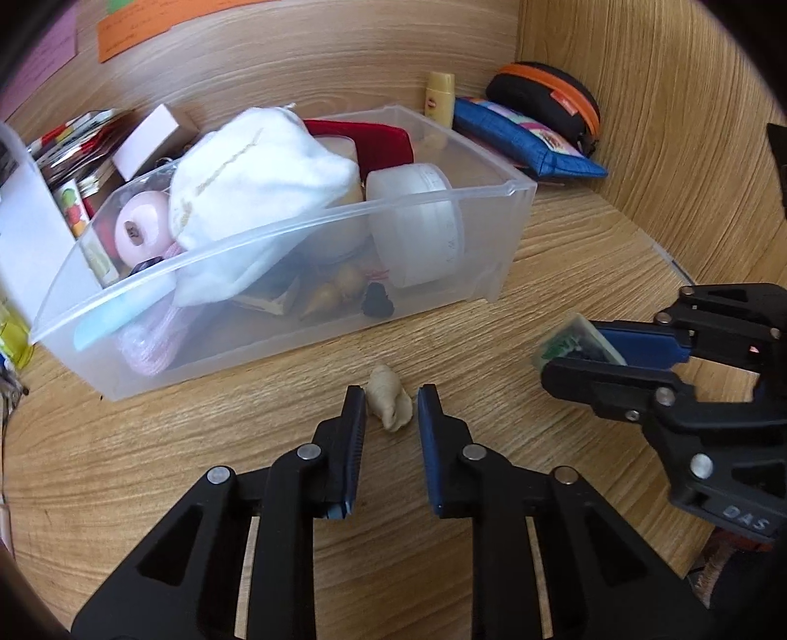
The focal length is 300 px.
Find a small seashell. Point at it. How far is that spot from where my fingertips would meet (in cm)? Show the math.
Where the fingertips would meet: pixel (393, 397), depth: about 13.1 cm
Small seashell: pixel (390, 403), depth: about 12.8 cm
Ahead = object depth - fingertip depth = 12.8 - 13.1 = -0.3 cm
Right of the fingertips: about -0.1 cm
Down from the fingertips: about 0.2 cm
Total distance = sqrt(ahead^2 + right^2 + down^2) = sqrt((-0.3)^2 + (-0.1)^2 + 0.2^2) = 0.4 cm
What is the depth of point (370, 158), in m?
0.172
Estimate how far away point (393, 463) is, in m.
0.117
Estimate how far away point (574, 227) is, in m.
0.238
